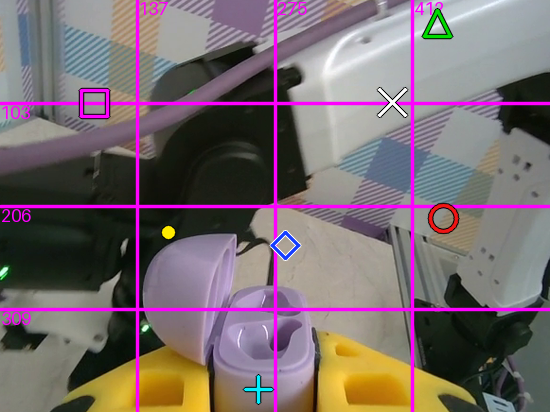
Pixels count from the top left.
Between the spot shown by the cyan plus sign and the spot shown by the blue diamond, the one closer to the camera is the spot shown by the cyan plus sign.
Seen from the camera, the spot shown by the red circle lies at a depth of 740mm.
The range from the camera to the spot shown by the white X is 180mm.
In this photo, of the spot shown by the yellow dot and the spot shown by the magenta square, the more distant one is the spot shown by the magenta square.
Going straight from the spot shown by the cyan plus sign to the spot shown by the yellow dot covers 118mm.
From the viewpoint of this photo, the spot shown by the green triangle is 168mm away.
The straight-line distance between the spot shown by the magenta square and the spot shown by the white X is 717mm.
